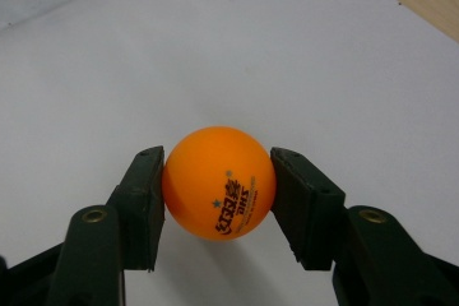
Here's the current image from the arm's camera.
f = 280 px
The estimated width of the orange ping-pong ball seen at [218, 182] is 0.034 meters.
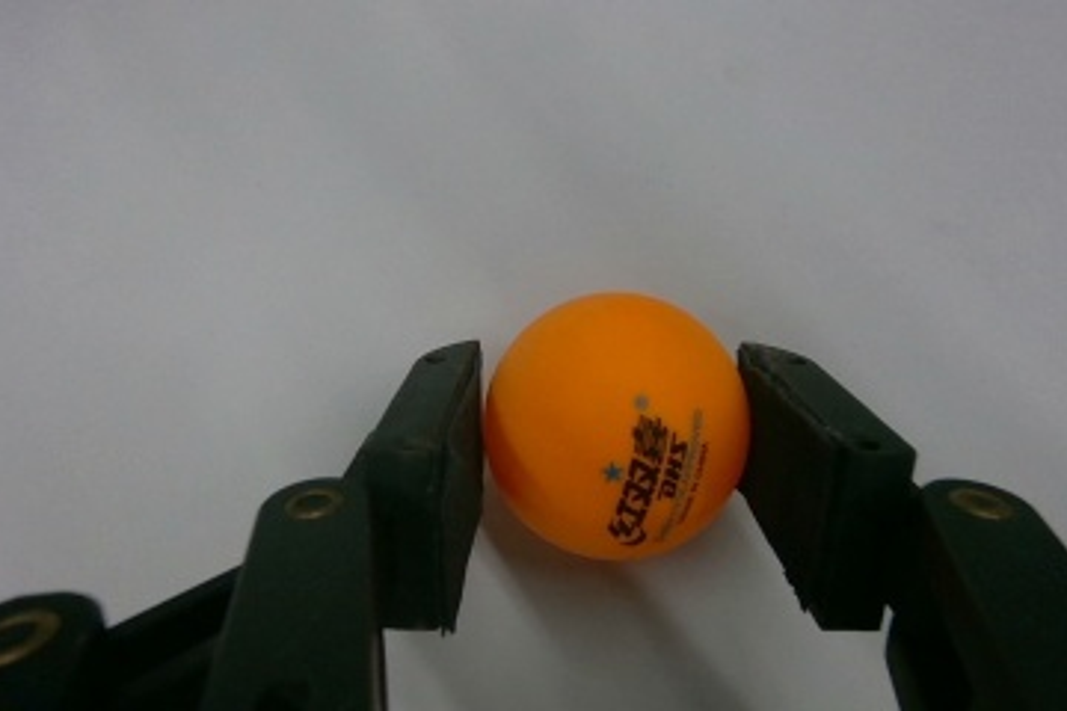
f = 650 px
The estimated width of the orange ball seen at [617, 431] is 0.033 meters.
